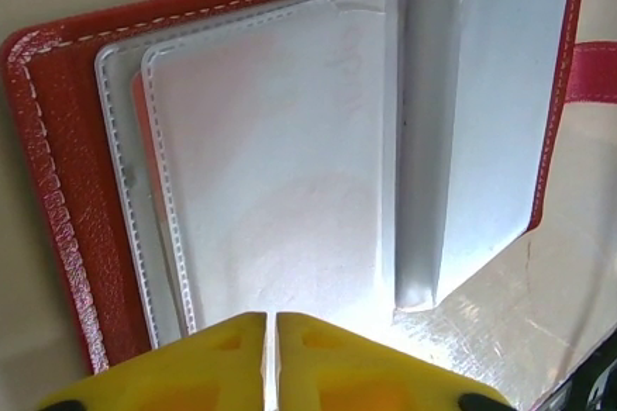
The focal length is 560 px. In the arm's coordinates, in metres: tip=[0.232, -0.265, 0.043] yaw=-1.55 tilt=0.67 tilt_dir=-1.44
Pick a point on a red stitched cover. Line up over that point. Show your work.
Red stitched cover: at (47, 58)
Spot straight below the gripper: (215, 289)
Gap right in the image ≈ -0.024 m
Gap up in the image ≈ 0.049 m
Image right, in the arm's axes = (cos(yaw), sin(yaw)) = (cos(-1.55), sin(-1.55)) = (0.021, -1.000)
Image up, in the arm's axes = (-sin(yaw), cos(yaw)) = (1.000, 0.021)
Move = gap right · image right + gap up · image up = -0.024 · (0.021, -1.000) + 0.049 · (1.000, 0.021) = (0.048, 0.025) m
Goal = tip + move = (0.232, -0.265) + (0.048, 0.025) = (0.280, -0.240) m
Length of the move = √(0.048² + 0.025²) = 0.054 m
Lined up before the move (within 0.02 m)? 0.054 ≥ 0.02, so no
